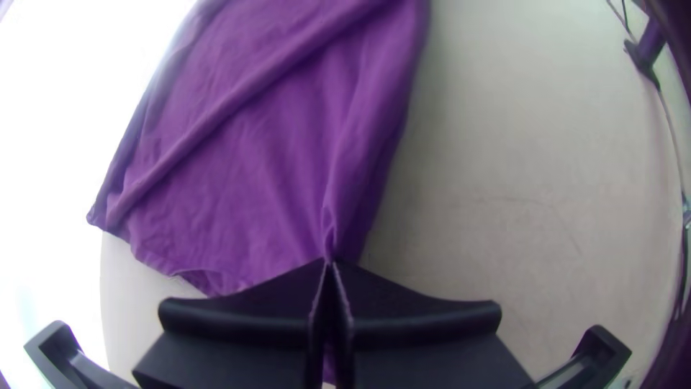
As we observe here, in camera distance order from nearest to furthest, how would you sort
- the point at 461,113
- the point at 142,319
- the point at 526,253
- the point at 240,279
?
the point at 526,253 → the point at 461,113 → the point at 240,279 → the point at 142,319

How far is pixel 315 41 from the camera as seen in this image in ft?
0.542

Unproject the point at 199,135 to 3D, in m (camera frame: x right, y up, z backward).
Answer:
(-0.117, 0.058, -0.201)

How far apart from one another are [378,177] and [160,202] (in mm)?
216

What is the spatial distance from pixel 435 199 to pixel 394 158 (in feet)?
0.106

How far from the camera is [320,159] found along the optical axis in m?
0.151

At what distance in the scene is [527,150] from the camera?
0.105 metres

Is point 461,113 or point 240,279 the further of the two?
point 240,279

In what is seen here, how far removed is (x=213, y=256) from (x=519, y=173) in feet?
0.692

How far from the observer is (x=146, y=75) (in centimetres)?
35.3

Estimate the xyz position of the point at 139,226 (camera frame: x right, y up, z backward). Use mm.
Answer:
(-211, -30, -219)

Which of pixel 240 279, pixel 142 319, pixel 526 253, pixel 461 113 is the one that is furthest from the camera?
pixel 142 319

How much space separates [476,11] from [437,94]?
4.04 inches

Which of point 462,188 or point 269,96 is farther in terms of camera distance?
point 269,96

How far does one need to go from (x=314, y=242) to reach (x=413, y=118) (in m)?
0.093

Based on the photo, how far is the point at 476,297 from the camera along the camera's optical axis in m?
0.102

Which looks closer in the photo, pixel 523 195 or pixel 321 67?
pixel 523 195

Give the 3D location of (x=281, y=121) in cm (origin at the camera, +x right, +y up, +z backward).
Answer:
(-3.4, 5.6, -17.0)

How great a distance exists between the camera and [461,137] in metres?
0.122

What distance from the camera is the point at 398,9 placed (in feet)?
0.472

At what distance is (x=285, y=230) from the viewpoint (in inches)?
5.94

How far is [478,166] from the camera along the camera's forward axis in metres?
0.116

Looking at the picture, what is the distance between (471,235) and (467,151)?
1.79 inches
